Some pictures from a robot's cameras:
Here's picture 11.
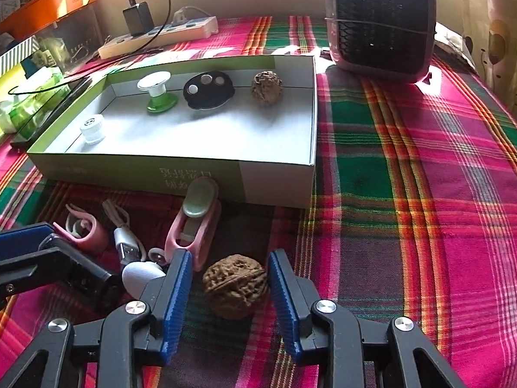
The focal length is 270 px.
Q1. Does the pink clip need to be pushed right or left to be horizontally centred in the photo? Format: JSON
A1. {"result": "right"}

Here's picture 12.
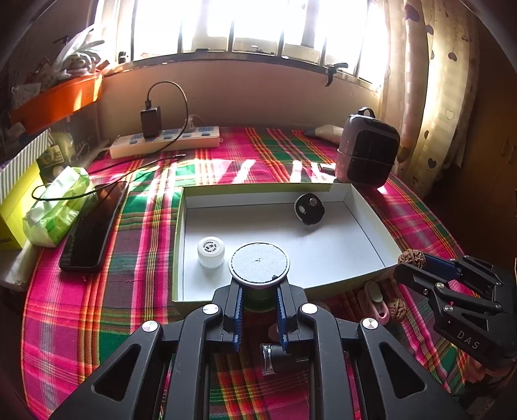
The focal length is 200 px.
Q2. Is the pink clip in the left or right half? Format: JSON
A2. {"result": "right"}

